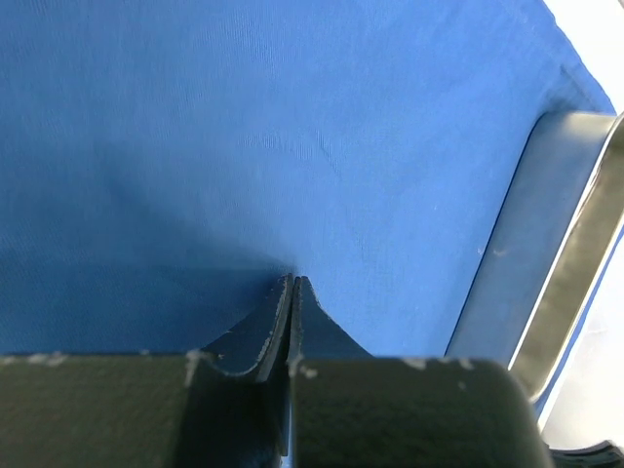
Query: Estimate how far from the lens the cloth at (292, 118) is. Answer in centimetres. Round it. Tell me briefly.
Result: In camera coordinates, the cloth at (292, 118) has a depth of 13 centimetres.
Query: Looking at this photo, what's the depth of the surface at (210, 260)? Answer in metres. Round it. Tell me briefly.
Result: The surface at (210, 260) appears at a camera distance of 0.13 metres.
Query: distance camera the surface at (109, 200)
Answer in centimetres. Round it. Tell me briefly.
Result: The distance between the lens and the surface at (109, 200) is 10 centimetres.
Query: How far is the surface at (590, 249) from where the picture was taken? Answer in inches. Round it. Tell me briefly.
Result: The range from the camera to the surface at (590, 249) is 14 inches.
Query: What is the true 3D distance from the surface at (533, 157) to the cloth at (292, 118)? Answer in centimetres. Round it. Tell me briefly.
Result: The cloth at (292, 118) lies at a distance from the surface at (533, 157) of about 19 centimetres.
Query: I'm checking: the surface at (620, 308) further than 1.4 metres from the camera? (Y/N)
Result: N
